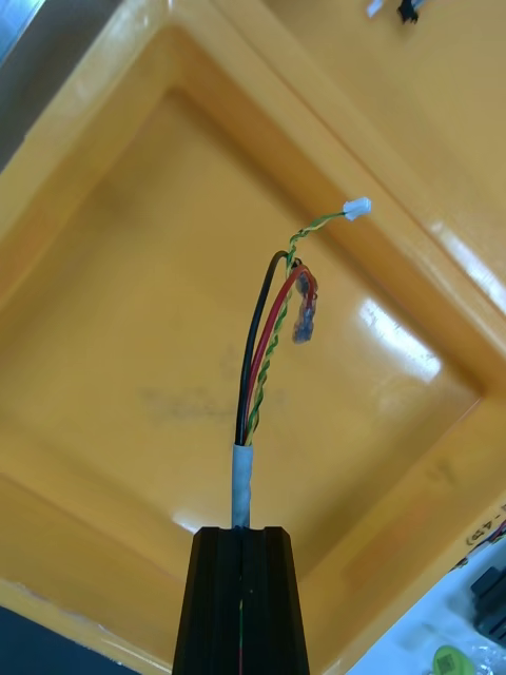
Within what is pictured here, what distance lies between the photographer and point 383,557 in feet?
0.954

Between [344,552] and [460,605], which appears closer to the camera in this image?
[344,552]

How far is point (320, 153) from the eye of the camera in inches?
7.48

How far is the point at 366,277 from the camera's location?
274 millimetres

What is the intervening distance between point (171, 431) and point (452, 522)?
19.4cm

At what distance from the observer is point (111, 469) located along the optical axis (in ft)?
0.941

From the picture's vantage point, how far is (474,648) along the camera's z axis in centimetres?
38.0

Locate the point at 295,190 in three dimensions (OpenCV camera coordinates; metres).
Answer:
(0.030, -0.085, 0.242)

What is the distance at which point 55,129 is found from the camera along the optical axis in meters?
0.173

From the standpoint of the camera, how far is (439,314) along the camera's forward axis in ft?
0.805

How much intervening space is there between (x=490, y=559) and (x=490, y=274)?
28.0 centimetres

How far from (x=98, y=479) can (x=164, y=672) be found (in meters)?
0.127

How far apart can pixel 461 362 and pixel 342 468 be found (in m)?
0.115

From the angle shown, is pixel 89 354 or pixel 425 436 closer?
pixel 89 354

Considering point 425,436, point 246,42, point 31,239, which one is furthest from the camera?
point 425,436

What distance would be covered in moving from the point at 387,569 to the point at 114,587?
0.185 meters

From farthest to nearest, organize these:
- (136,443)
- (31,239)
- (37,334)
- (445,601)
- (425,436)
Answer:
(445,601), (425,436), (136,443), (37,334), (31,239)

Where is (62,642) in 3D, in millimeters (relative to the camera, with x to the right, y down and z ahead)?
(-129, 217, 292)

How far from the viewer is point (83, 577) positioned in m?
0.264

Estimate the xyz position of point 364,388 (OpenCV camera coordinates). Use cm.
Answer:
(8.5, 3.7, 29.6)

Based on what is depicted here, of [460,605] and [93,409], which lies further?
[460,605]

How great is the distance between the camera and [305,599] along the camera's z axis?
0.321 metres

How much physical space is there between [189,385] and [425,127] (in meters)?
0.220
